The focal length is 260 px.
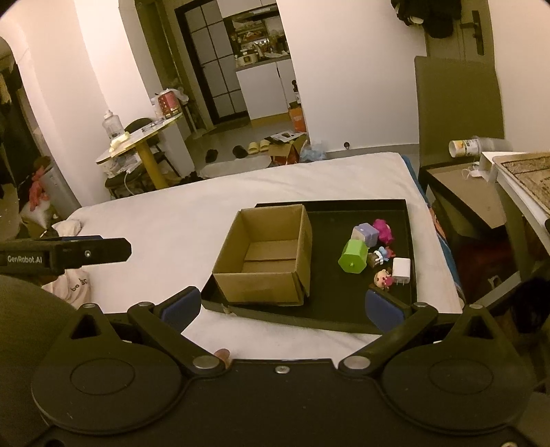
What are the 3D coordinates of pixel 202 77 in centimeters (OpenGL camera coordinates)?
(-111.4, 210.7, -303.3)

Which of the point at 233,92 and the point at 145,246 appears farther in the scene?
the point at 233,92

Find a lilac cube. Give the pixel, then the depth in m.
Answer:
[365,233], 0.522 m

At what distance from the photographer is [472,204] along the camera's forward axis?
1.849ft

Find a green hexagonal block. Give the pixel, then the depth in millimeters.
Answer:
(351, 256), 479 millimeters

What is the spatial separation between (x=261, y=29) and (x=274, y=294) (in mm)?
3301

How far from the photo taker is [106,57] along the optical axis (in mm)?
1373

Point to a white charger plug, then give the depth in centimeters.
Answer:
(401, 270), 44.9 centimeters

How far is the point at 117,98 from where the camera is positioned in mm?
1638

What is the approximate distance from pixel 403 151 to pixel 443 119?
101.3 centimetres

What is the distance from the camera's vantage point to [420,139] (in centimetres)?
81.3

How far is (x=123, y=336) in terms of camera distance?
7.1cm

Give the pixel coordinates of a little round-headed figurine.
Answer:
(383, 279)

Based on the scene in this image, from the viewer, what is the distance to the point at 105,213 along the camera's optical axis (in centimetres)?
109.7

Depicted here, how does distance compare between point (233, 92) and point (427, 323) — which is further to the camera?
point (233, 92)

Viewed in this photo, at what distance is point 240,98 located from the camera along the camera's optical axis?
126.47 inches

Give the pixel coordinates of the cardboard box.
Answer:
[264, 256]

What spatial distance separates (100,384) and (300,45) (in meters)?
1.792

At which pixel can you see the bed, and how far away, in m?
[179, 213], 0.879 m

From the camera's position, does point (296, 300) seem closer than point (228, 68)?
Yes

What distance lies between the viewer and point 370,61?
4.416 feet

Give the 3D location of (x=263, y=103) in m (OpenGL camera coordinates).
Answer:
(-0.219, 1.459, -2.770)

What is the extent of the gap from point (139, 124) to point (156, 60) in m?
1.656
